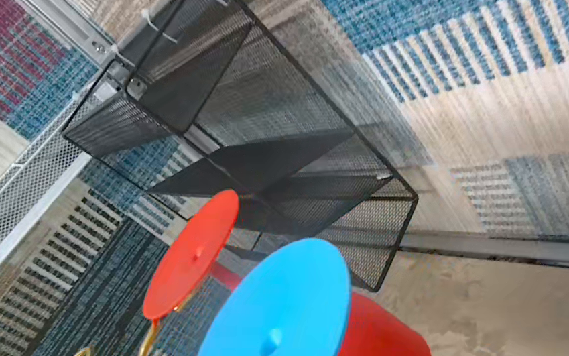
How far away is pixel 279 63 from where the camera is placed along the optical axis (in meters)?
0.54

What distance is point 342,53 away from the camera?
46.3cm

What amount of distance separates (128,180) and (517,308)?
1.984ft

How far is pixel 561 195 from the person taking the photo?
16.11 inches

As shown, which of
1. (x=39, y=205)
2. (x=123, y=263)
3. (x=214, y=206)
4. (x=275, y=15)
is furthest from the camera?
(x=123, y=263)

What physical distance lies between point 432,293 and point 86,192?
53.1 centimetres

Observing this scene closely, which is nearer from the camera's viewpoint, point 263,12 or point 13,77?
point 263,12

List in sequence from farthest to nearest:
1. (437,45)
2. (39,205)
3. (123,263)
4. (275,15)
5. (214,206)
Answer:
(123,263)
(39,205)
(275,15)
(437,45)
(214,206)

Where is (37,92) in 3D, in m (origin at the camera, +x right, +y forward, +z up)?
(-0.335, 0.728, 0.102)

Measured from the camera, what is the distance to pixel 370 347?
26.7cm

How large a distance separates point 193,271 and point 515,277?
1.195 ft

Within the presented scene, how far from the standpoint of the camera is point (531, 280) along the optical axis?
0.43 m

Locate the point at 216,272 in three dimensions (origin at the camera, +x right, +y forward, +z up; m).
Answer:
(-0.035, 0.253, -0.050)

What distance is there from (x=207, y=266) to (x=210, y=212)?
0.05 metres

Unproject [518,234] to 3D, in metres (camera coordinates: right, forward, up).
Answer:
(0.275, 0.492, -0.062)

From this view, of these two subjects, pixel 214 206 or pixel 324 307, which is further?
pixel 214 206

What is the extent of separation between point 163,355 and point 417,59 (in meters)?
0.62

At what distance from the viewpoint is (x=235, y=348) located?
163 mm

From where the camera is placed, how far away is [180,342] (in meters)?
0.80

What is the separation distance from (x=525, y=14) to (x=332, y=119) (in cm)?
27.0

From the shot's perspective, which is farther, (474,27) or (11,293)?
(11,293)

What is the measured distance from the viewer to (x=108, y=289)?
74.8cm

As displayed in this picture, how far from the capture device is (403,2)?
0.38 m
